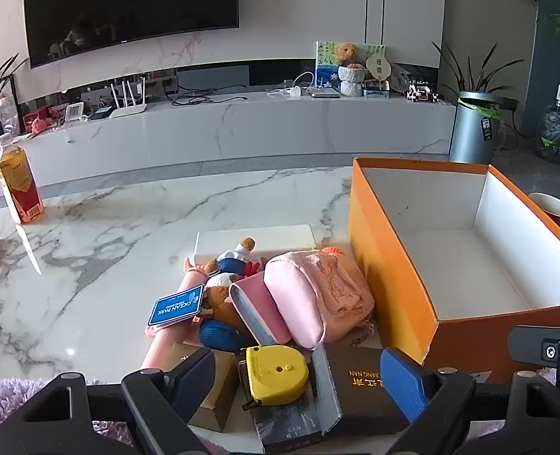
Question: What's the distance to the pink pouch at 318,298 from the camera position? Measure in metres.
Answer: 0.295 metres, roughly.

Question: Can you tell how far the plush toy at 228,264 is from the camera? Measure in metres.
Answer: 0.375 metres or so.

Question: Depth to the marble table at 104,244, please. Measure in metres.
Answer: 0.512 metres or so.

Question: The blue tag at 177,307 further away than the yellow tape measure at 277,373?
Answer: yes

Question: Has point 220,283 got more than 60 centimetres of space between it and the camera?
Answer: no

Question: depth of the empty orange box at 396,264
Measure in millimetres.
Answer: It's about 294 millimetres away.

